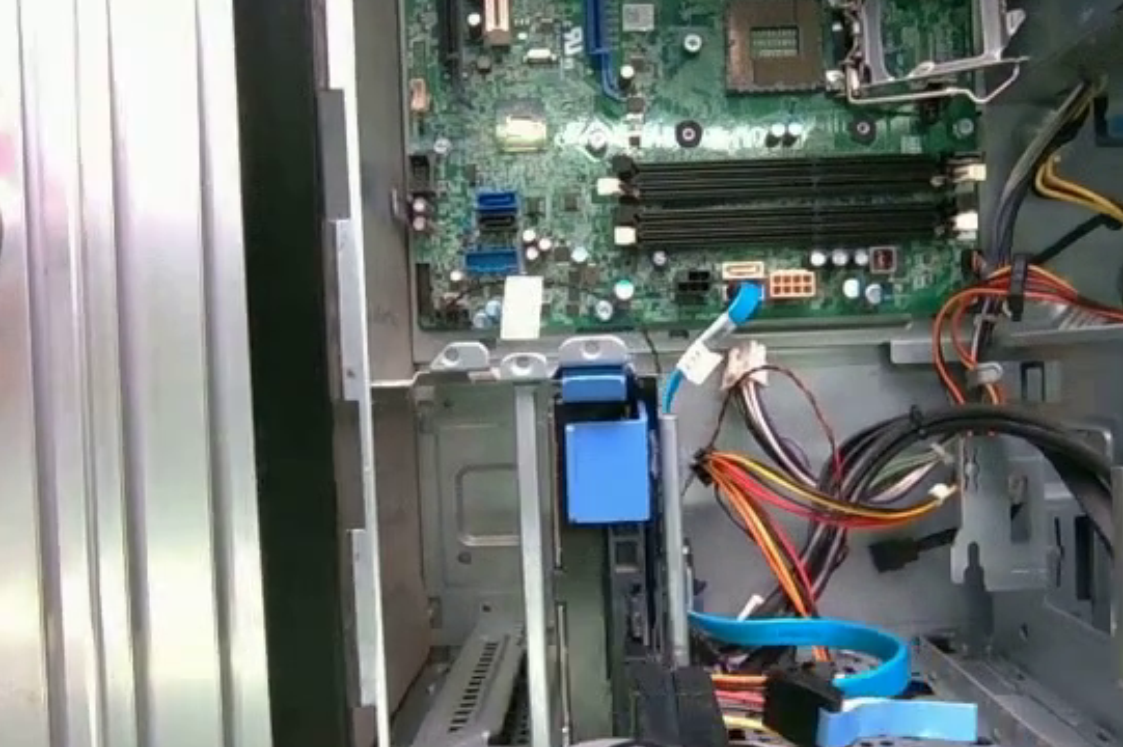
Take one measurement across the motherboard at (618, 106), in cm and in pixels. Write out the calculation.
Physical size ~ 24.2 cm
Endpoints: (407, 106), (976, 106)
Size in pixels = 976 - 407 = 569 px
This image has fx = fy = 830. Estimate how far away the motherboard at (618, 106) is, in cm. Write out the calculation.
Distance = focal length * physical size / size in pixels = 830 * 24.2 / 569 = 35.3 cm
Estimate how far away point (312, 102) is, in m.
0.196
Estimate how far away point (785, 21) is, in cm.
34.9
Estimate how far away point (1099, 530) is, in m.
0.254
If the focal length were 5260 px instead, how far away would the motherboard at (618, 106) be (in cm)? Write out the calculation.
Distance = focal length * physical size / size in pixels = 5260 * 24.2 / 569 = 223.7 cm
